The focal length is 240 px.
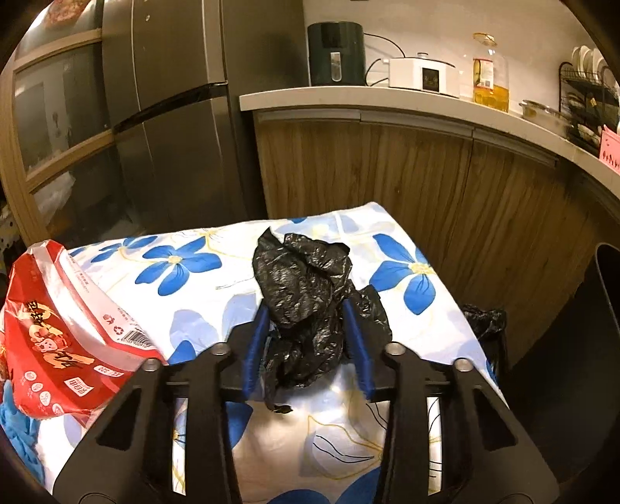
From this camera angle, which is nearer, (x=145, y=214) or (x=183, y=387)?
(x=183, y=387)

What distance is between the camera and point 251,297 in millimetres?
187

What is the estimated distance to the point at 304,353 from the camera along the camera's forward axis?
105 mm

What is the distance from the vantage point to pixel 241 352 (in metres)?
0.08

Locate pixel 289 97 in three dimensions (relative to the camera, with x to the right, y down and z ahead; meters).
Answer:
(-0.046, -0.389, 0.529)

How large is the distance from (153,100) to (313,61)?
587mm

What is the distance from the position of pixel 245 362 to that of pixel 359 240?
0.638 ft

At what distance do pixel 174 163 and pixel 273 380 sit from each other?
78.0 cm

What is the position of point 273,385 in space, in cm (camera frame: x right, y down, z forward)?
(-1.5, 6.3, 9.4)

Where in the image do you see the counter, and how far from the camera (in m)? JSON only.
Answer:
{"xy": [406, 107], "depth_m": 0.438}

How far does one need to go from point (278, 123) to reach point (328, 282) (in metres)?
0.61

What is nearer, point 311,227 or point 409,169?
point 311,227

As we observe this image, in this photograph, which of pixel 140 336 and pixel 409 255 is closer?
pixel 140 336

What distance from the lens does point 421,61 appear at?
0.51 m

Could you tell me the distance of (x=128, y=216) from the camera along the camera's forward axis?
40.16 inches

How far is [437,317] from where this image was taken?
16.0 cm

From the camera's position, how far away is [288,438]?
9.5 cm

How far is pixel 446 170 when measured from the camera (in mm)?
504

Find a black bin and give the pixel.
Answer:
[581, 349]

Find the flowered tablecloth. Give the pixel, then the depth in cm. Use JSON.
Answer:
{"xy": [201, 306], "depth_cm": 17.2}

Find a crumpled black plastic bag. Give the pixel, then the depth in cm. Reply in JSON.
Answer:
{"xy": [305, 299], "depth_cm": 11.2}

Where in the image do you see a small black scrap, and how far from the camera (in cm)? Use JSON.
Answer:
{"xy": [484, 318], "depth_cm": 51.3}
